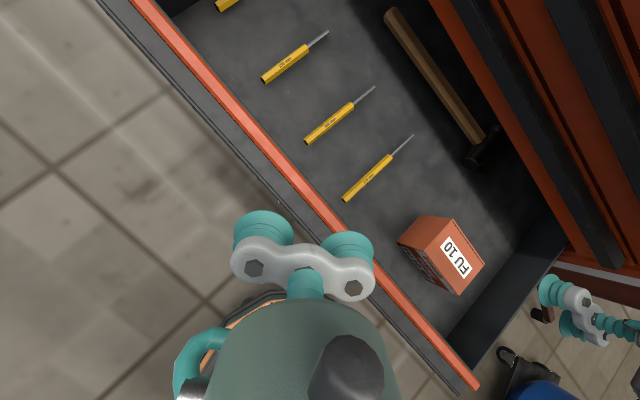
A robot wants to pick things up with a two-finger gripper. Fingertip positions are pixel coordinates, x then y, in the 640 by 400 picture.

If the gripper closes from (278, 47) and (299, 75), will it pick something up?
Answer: Yes

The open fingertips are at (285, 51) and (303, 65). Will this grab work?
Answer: Yes

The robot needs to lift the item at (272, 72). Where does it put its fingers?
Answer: [[283, 47], [299, 70]]

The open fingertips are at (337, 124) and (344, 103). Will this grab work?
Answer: No

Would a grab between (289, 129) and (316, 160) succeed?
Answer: No

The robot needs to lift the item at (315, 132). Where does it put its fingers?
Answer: [[334, 104], [347, 123]]

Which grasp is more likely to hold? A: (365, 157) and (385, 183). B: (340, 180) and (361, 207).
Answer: A

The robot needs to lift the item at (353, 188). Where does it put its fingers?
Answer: [[367, 161], [379, 182]]

